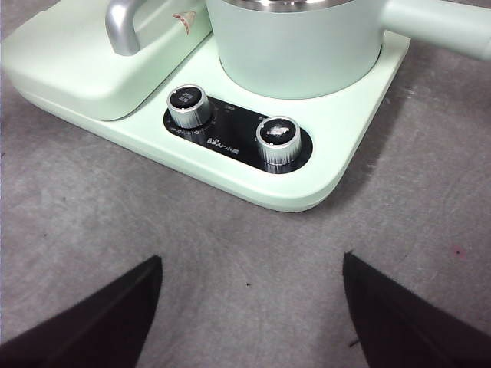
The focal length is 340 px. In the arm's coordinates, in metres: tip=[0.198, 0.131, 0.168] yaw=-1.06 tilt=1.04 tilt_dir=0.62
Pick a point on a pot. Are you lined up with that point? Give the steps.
Pot: pixel (295, 46)
Where the gripper would land, going straight down: (288, 356)
Offset right in the picture ≈ 0.026 m
Offset up in the picture ≈ 0.183 m
Picture right, in the arm's axes = (cos(yaw), sin(yaw)) = (cos(-1.06), sin(-1.06)) = (0.489, -0.872)
Picture up, in the arm's axes = (-sin(yaw), cos(yaw)) = (0.872, 0.489)
Move = offset right * picture right + offset up * picture up = 0.026 * (0.489, -0.872) + 0.183 * (0.872, 0.489) = (0.172, 0.067) m
Goal = tip + move = (0.198, 0.131) + (0.172, 0.067) = (0.370, 0.198) m
Distance to move = sqrt(0.172^2 + 0.067^2) = 0.185 m
Lined up (within 0.02 m)? 0.185 >= 0.02, so no
